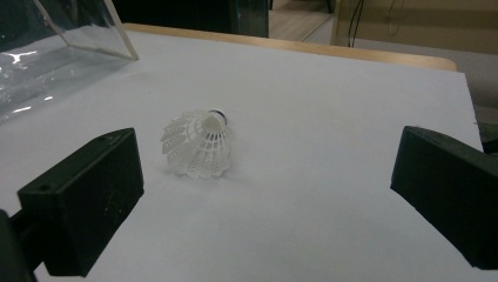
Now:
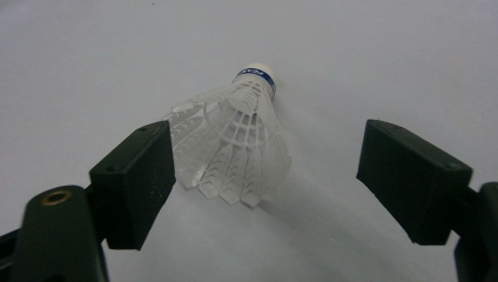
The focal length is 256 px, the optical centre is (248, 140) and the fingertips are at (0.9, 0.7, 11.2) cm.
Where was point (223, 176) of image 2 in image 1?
[201, 167]
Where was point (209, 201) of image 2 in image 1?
[193, 180]
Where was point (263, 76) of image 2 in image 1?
[220, 115]
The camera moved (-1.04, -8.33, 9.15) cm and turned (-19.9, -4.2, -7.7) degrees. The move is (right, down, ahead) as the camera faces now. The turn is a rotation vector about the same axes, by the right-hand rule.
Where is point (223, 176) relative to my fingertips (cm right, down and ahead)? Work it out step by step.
Same point in image 1: (201, 167)
Lens distortion: small
With the camera's turn undone = (201, 167) rotated by (19.9, 4.2, 7.7) degrees = (222, 72)
Shift in y = 72 - 176 = -104 px
Pixels from centre = 72 - 140 = -68 px
Depth = (focal length × move down - pixels from centre × move ahead) / shift = (256 × (-8.33) - (-68) × 9.15) / (-104) = (-2132.48 - (-622.2)) / (-104) = -1510.28 / (-104) = 14.5 cm
Right of the camera = (x - centre x) × depth / focal length = (223 - 248) × 14.5 / 256 = -1.4 cm
Down from the camera = (y - centre y) × depth / focal length = (176 - 140) × 14.5 / 256 = 2.0 cm
Offset = (right, down, depth) - fingertips = (-1.4, 2.0, 14.5) - (0.9, 0.7, 11.2) = (-2.3, 1.3, 3.3) cm
Between the fingers? no
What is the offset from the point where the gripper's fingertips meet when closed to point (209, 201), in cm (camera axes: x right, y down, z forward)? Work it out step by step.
Same point in image 1: (193, 180)
Lens distortion: small
With the camera's turn undone = (193, 180) rotated by (19.9, 4.2, 7.7) degrees = (213, 84)
Shift in y = 84 - 201 = -117 px
Pixels from centre = 84 - 140 = -56 px
Depth = (focal length × move down - pixels from centre × move ahead) / shift = (256 × (-8.33) - (-56) × 9.15) / (-117) = (-2132.48 - (-512.4)) / (-117) = -1620.08 / (-117) = 13.8 cm
Right of the camera = (x - centre x) × depth / focal length = (209 - 248) × 13.8 / 256 = -2.1 cm
Down from the camera = (y - centre y) × depth / focal length = (201 - 140) × 13.8 / 256 = 3.3 cm
Offset = (right, down, depth) - fingertips = (-2.1, 3.3, 13.8) - (0.9, 0.7, 11.2) = (-3.0, 2.6, 2.6) cm
Between the fingers? no
